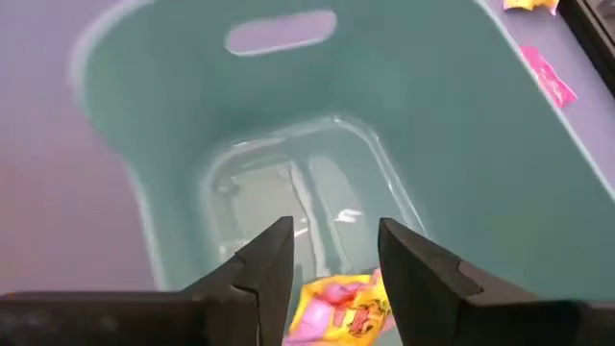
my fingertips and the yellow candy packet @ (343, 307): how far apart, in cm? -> around 8.9 cm
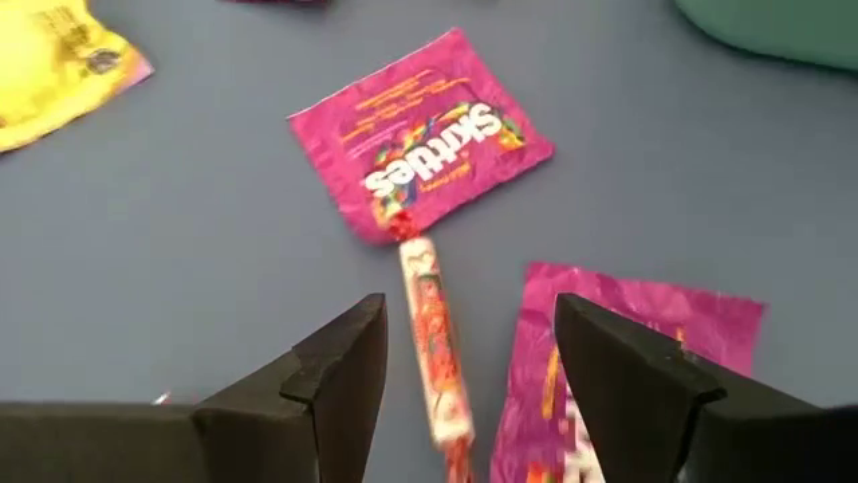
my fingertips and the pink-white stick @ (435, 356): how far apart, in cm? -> around 3.0 cm
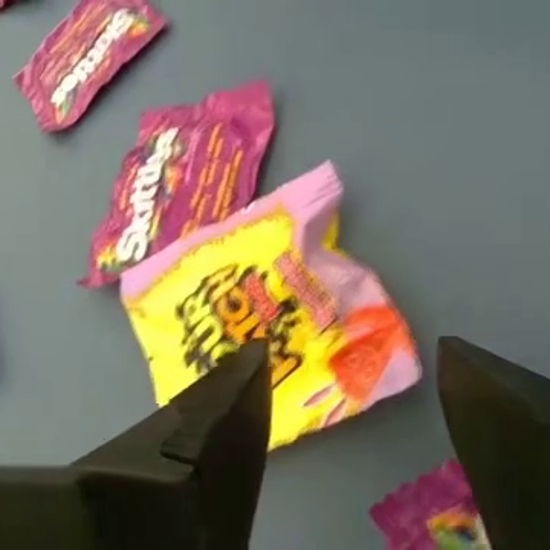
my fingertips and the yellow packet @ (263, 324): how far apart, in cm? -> around 3.7 cm
